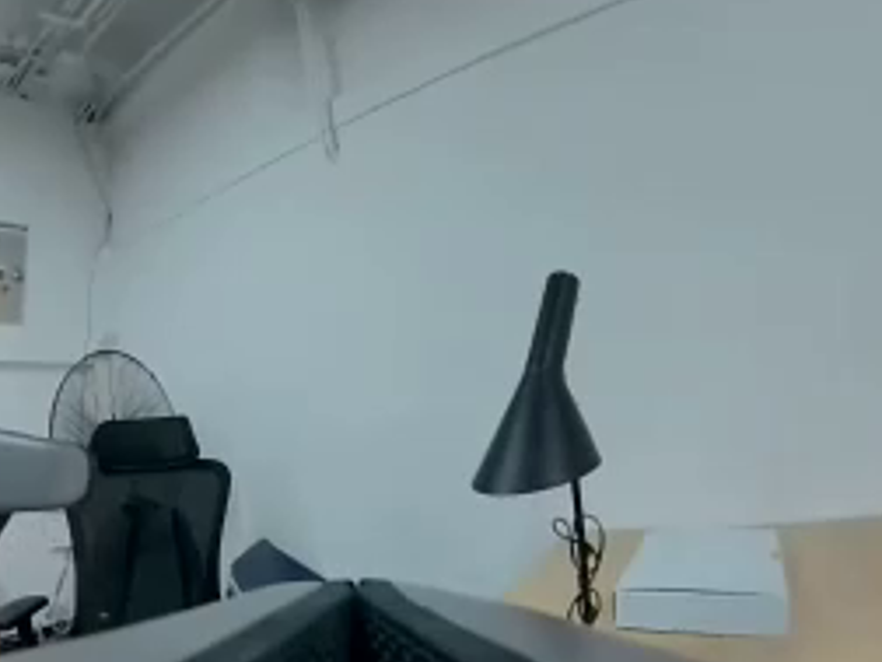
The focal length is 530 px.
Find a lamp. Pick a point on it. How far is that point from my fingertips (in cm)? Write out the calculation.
Where the fingertips would meet: at (337, 573), depth ≈ 10.7 cm
Lamp: at (540, 450), depth ≈ 52.6 cm
Ahead = object depth − fingertip depth = 52.6 − 10.7 = 41.9 cm
Right of the fingertips ≈ 18.4 cm
Down from the fingertips ≈ 7.7 cm
Straight-line distance = √(ahead² + right² + down²) = √(41.9² + 18.4² + 7.7²) = 46.4 cm
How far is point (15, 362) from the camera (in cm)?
244.3
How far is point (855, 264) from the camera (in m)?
0.910
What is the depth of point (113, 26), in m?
2.432
